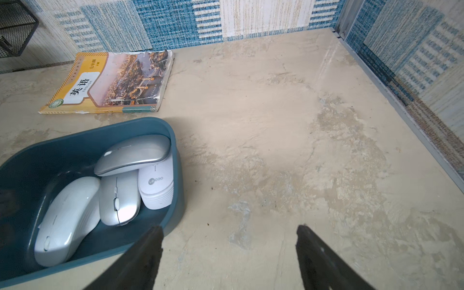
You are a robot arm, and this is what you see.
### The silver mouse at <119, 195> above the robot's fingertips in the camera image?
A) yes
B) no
A

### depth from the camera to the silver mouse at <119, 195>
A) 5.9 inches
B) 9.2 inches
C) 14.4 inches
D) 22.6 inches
B

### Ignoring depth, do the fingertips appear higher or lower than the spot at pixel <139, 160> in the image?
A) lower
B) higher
A

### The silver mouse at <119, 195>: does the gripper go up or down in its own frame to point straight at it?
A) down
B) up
A

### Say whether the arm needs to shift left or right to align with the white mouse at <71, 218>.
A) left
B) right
A

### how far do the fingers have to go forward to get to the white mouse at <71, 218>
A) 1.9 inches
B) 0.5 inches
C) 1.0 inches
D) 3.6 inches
D

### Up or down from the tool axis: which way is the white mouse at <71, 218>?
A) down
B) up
A

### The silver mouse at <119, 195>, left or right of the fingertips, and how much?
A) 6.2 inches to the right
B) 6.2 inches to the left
B

